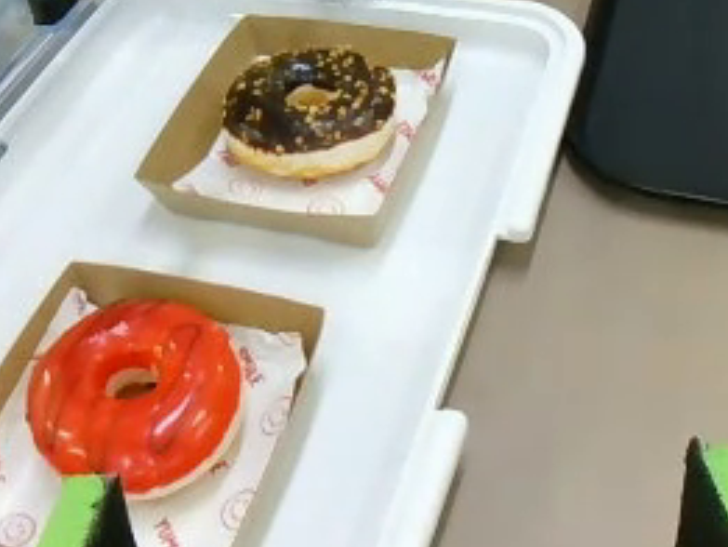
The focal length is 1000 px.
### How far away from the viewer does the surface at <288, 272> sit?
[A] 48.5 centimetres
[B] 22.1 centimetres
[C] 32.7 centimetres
[A]

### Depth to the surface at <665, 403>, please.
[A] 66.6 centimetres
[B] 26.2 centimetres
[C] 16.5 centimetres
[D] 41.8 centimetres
[D]

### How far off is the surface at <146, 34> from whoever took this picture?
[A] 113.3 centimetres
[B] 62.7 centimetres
[B]

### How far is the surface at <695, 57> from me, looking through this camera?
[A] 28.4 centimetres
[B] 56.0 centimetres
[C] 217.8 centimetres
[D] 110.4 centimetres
[B]

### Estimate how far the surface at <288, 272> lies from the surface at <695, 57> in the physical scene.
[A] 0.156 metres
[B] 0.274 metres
[B]

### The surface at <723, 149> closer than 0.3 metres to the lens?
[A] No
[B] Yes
[A]

